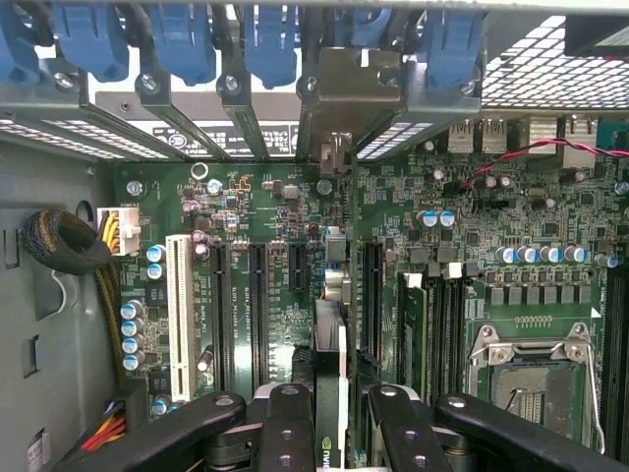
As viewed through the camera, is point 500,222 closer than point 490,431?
No

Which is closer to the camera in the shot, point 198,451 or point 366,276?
point 198,451

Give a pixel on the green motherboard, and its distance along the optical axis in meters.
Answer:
[490,246], 0.217 meters

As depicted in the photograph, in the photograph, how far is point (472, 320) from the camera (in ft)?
0.718

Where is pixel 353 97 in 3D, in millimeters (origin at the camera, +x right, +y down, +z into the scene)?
(10, -36, 98)

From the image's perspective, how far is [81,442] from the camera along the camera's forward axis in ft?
0.543

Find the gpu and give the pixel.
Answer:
[330,340]

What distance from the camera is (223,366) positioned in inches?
8.30

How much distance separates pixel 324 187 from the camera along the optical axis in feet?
0.680

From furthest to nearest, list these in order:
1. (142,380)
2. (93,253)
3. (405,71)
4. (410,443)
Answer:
(142,380) → (93,253) → (405,71) → (410,443)

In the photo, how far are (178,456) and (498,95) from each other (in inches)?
6.56

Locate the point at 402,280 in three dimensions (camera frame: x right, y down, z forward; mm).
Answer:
(47, 21, 207)

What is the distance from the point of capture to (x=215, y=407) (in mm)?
95

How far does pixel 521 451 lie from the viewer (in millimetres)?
81

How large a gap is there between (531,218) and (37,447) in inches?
10.20

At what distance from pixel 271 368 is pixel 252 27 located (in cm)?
17.6

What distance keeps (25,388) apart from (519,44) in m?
0.204

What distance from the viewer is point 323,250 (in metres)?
0.211

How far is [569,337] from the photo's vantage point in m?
0.223
